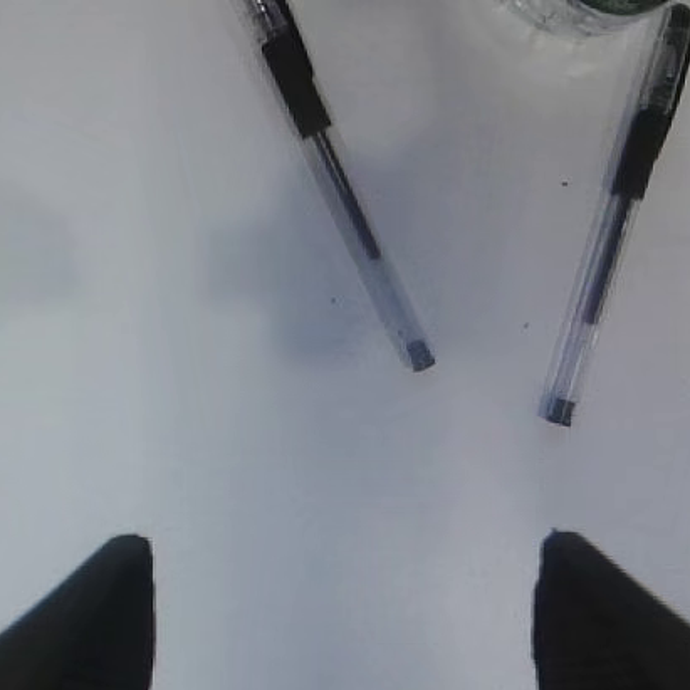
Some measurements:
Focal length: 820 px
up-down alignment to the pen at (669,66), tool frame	6.9cm up
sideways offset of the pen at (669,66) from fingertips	11.4cm to the right
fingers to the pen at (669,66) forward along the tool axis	21.0cm
